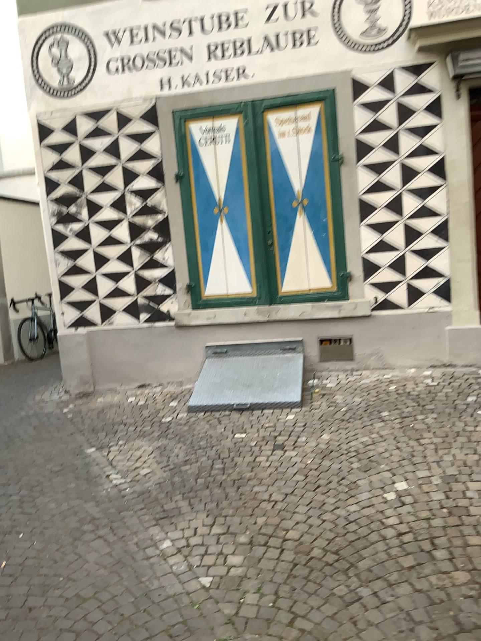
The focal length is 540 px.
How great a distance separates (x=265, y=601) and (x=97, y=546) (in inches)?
38.1

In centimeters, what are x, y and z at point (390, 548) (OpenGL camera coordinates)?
(68, -105, -246)

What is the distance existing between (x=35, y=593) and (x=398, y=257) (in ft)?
12.7

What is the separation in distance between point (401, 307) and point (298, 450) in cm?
199

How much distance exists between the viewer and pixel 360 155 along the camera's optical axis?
16.2 feet

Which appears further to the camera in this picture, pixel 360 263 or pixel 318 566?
pixel 360 263

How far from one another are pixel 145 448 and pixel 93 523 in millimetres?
1034

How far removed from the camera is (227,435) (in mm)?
4000

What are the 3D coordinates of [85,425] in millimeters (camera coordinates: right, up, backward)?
(-1322, -906, -4539)

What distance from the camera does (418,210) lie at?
4867 millimetres

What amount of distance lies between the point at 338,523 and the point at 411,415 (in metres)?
1.41

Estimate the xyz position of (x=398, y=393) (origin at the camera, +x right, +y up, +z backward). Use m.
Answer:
(1.27, -0.60, -4.34)

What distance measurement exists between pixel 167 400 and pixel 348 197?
2.51 m

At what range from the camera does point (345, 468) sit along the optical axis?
3.26 metres

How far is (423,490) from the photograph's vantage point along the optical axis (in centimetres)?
288

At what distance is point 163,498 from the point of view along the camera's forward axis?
10.5ft

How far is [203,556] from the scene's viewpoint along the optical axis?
259 cm

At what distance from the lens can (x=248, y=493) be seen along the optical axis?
3.13 metres

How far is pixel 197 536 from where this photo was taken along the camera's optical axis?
2764mm
